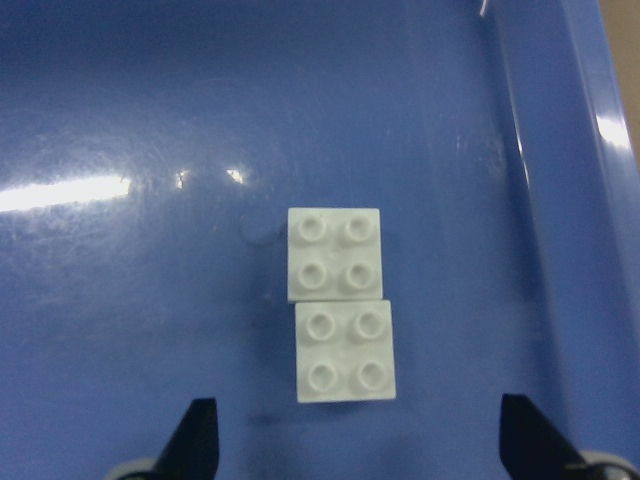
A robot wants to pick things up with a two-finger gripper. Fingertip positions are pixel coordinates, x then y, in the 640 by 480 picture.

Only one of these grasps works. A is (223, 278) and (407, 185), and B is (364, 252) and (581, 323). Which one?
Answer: A

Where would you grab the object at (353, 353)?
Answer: [[255, 309], [408, 296]]

